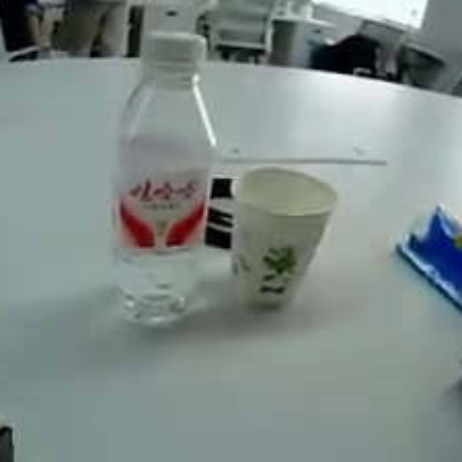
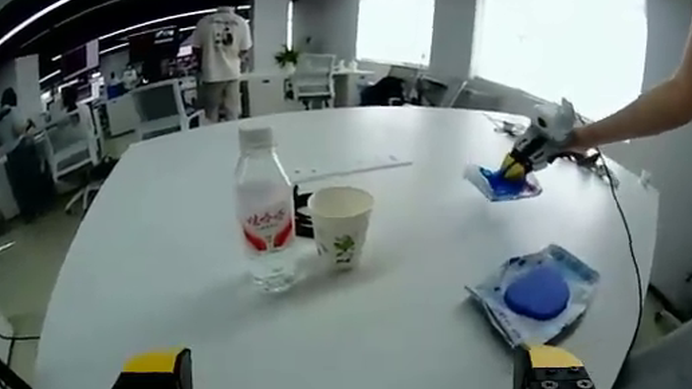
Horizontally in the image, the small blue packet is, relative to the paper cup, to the right.
